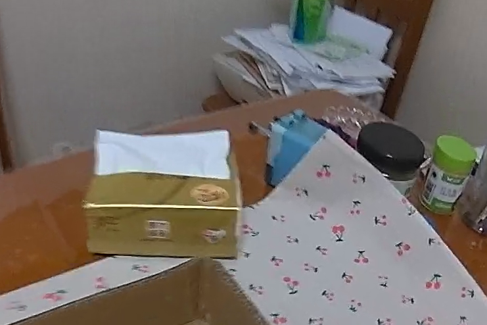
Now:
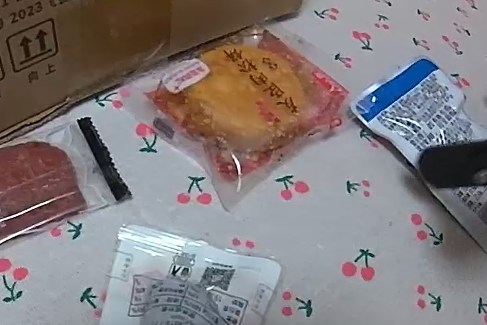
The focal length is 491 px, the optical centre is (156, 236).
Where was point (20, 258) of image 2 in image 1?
out of view
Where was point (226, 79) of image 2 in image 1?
out of view
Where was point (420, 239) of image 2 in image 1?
out of view
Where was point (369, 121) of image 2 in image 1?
out of view
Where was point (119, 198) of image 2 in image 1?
out of view
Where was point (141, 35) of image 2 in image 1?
out of view
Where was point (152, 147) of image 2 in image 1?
out of view
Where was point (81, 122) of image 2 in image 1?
out of view
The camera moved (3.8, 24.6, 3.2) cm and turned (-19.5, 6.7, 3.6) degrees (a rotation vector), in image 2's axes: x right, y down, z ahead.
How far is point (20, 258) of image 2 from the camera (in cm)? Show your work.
Same point in image 1: out of view, so can't triangulate
Estimated depth ≈ 18.3 cm
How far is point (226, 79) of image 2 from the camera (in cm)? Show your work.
Same point in image 1: out of view, so can't triangulate
Estimated depth ≈ 20.2 cm
